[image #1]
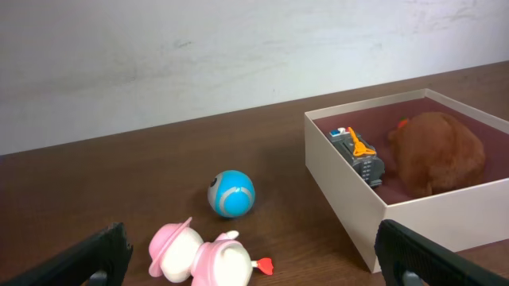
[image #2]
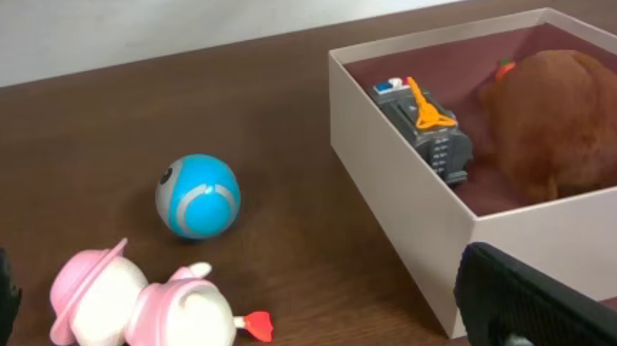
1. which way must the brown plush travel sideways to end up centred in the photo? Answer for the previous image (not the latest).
left
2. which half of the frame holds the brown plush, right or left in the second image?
right
